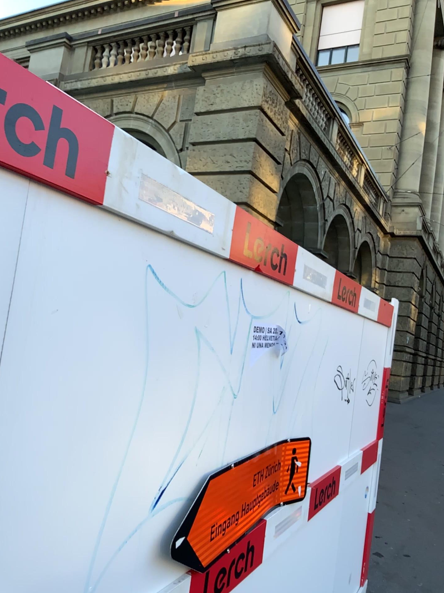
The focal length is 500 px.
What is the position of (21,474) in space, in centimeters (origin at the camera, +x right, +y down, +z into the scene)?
(-32, 28, 80)

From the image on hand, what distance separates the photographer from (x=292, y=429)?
1.92 metres

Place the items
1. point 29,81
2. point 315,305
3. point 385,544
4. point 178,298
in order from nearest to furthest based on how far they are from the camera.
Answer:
1. point 29,81
2. point 178,298
3. point 315,305
4. point 385,544

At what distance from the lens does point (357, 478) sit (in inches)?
124

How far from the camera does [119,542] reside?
1057 millimetres

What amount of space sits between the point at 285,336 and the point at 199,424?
58 centimetres

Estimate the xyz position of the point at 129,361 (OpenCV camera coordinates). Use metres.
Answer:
(-0.19, 0.14, 1.03)

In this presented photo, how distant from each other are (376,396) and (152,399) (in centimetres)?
261

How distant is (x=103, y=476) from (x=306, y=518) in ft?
4.86

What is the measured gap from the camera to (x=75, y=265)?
0.88 metres

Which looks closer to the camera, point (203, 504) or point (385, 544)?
point (203, 504)

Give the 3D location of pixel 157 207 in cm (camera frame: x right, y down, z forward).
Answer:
(-14, -19, 105)

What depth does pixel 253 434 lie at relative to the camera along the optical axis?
1616 mm

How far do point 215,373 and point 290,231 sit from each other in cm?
61

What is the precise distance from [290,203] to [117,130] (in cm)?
89

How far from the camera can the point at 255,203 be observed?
149 cm

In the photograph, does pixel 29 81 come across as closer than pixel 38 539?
Yes

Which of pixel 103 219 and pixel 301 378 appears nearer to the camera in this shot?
pixel 103 219

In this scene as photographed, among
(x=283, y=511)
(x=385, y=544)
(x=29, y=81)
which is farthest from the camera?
(x=385, y=544)

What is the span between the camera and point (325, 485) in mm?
2226

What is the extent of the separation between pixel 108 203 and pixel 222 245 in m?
0.46

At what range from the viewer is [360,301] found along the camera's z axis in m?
2.76

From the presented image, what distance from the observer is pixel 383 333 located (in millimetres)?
3238
